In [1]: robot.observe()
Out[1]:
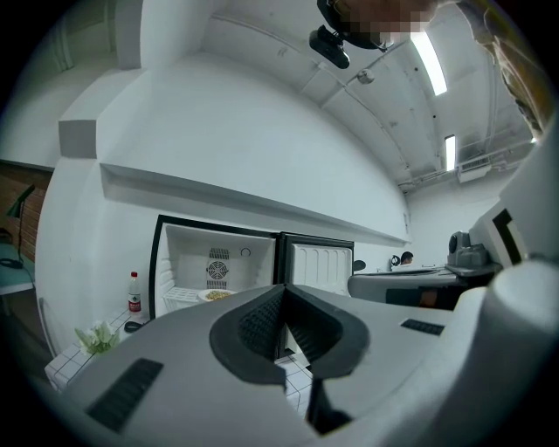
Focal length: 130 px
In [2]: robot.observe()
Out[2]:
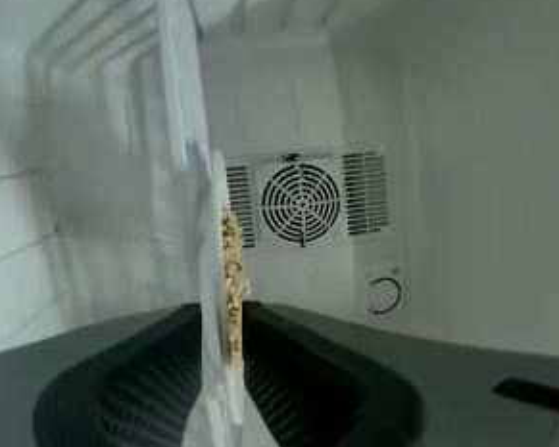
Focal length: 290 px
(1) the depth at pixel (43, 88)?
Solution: Around 0.19 m.
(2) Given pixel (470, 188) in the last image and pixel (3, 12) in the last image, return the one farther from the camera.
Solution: My answer is pixel (470, 188) in the last image.
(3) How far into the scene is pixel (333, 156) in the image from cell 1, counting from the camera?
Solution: About 1.22 m from the camera.
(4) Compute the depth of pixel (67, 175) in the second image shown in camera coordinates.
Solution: 0.24 m.
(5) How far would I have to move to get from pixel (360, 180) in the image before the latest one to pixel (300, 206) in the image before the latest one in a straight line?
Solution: 1.10 m
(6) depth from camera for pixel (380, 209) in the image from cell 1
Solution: Maybe 1.67 m.
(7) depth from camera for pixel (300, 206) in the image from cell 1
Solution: Its depth is about 0.86 m.
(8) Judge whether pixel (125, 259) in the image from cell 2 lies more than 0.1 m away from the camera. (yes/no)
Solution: yes
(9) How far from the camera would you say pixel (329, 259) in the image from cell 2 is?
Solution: Somewhere near 0.32 m.
